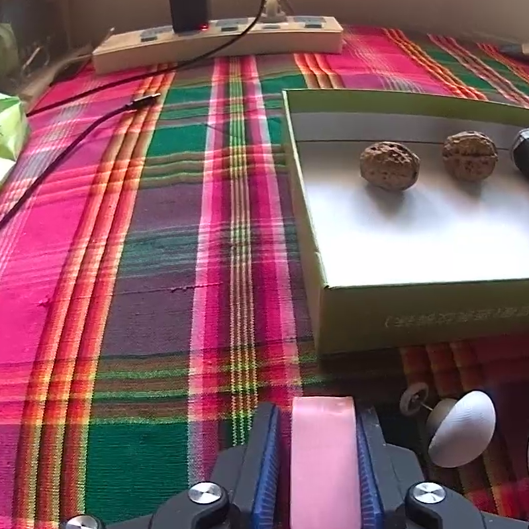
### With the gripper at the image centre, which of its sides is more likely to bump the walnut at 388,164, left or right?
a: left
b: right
b

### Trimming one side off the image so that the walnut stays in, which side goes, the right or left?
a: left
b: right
a

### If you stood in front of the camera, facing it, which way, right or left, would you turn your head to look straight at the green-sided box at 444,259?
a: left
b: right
a

